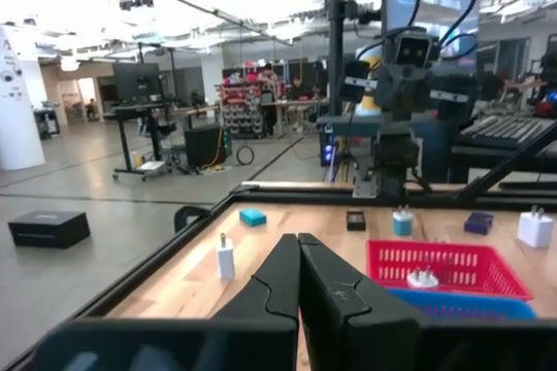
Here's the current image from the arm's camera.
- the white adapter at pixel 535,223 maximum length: 2.4 inches
